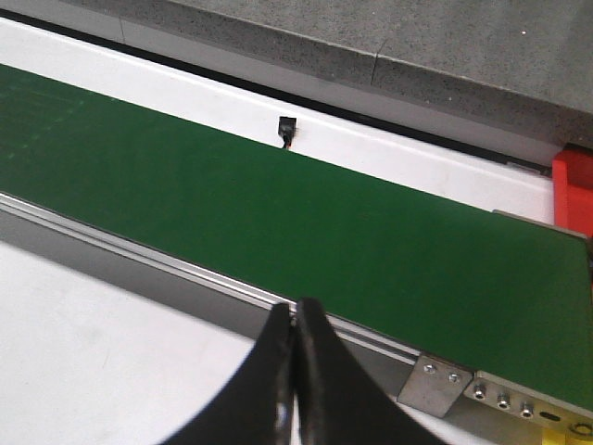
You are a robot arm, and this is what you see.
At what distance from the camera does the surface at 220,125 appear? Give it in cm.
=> 56.2 cm
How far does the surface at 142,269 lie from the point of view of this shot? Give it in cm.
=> 34.6 cm
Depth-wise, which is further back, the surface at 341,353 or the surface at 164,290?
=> The surface at 164,290
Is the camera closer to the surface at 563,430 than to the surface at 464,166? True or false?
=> True
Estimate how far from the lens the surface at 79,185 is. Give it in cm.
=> 36.4 cm
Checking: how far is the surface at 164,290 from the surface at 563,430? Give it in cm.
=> 28.5 cm
